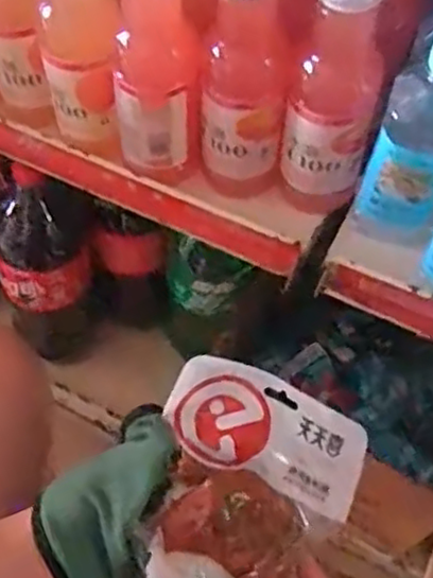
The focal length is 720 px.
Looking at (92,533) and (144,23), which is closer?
(92,533)

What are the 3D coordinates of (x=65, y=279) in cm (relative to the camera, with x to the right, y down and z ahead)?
(-16.1, -1.0, 75.7)

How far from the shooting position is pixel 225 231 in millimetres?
599

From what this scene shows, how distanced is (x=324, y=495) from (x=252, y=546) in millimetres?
64

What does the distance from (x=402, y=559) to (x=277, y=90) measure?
1.761ft

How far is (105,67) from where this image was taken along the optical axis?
1.741ft

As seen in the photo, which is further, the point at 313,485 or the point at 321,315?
the point at 321,315

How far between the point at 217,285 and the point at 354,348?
0.181 m

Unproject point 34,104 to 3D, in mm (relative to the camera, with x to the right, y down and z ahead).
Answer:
(-156, -158, 613)

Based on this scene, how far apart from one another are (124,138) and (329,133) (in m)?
0.156

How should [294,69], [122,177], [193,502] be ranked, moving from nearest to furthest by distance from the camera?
[193,502] < [294,69] < [122,177]

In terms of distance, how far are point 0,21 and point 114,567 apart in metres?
0.414

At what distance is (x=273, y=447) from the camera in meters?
0.443

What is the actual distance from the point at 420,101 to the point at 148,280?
0.433 m

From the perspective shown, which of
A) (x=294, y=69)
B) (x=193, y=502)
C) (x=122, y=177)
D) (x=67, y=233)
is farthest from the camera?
(x=67, y=233)

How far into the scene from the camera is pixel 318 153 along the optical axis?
533 millimetres

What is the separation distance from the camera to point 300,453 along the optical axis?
45.5cm

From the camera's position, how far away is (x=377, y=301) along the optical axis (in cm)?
56.2

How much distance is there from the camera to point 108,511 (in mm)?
423

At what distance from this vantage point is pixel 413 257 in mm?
566

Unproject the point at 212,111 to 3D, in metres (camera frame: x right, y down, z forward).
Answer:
(-0.003, -0.130, 0.536)

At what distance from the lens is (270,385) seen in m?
0.454

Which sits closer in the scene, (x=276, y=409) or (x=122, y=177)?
(x=276, y=409)
